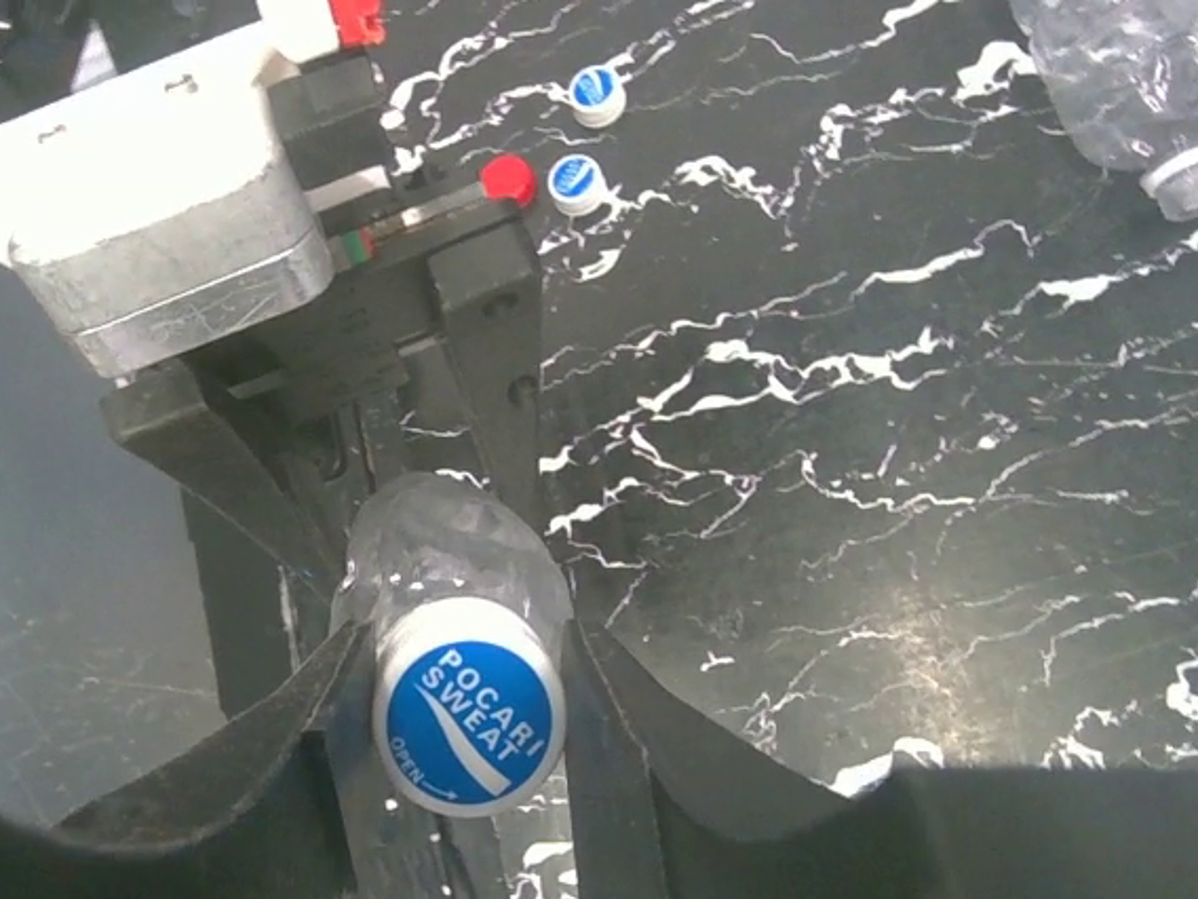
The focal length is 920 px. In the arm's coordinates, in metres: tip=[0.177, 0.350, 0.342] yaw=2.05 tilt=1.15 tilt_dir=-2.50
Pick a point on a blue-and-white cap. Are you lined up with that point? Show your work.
Blue-and-white cap: at (469, 703)
Spot straight below the gripper: (472, 632)
Gap right in the picture ≈ 0.005 m
Gap up in the picture ≈ -0.012 m
Picture right, in the arm's axes = (cos(yaw), sin(yaw)) = (cos(2.05), sin(2.05)) = (-0.461, 0.887)
Picture up, in the arm's axes = (-sin(yaw), cos(yaw)) = (-0.887, -0.461)
Move = gap right × picture right + gap up × picture up = 0.005 × (-0.461, 0.887) + (-0.012) × (-0.887, -0.461) = (0.008, 0.010) m
Target = tip + move = (0.177, 0.350) + (0.008, 0.010) = (0.185, 0.360) m
Distance to move = √(0.008² + 0.010²) = 0.013 m
Lined up (within 0.02 m)? 0.013 < 0.02, so yes
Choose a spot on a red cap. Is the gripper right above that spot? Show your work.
Red cap: at (507, 176)
Spot straight below the gripper: (472, 632)
Gap right in the picture ≈ -0.084 m (as if seen from straight overhead; perspective puts the point's pixel right of the landing spot)
Gap up in the picture ≈ 0.302 m
Picture right, in the arm's axes = (cos(yaw), sin(yaw)) = (cos(2.05), sin(2.05)) = (-0.461, 0.887)
Picture up, in the arm's axes = (-sin(yaw), cos(yaw)) = (-0.887, -0.461)
Move = gap right × picture right + gap up × picture up = -0.084 × (-0.461, 0.887) + 0.302 × (-0.887, -0.461) = (-0.229, -0.214) m
Target = tip + move = (0.177, 0.350) + (-0.229, -0.214) = (-0.052, 0.136) m
Distance to move = √((-0.229)² + (-0.214)²) = 0.313 m
Lined up (within 0.02 m)? 0.313 ≥ 0.02, so no
